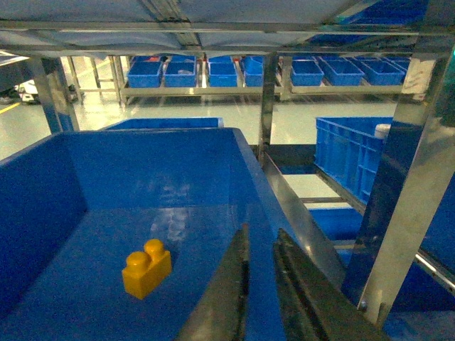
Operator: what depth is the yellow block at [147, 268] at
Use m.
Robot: 0.377 metres.
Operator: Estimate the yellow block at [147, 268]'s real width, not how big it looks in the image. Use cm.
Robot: 7.1 centimetres.
